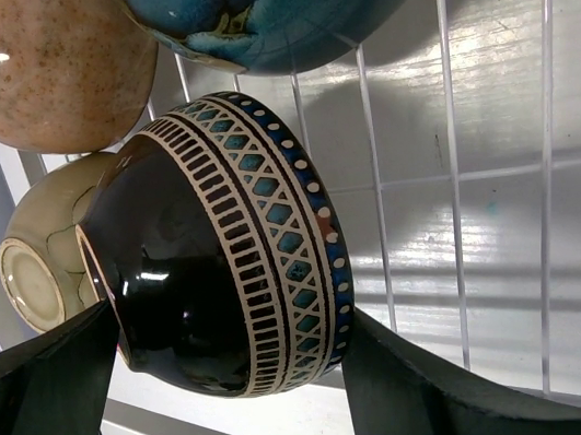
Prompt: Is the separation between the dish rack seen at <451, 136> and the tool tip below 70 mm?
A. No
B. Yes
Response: A

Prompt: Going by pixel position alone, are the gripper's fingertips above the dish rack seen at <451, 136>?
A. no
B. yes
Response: A

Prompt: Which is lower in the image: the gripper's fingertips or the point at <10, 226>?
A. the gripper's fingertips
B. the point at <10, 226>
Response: A

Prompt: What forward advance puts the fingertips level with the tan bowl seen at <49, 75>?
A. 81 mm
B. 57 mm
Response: A

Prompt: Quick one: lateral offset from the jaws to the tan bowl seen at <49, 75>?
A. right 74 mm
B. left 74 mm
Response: B

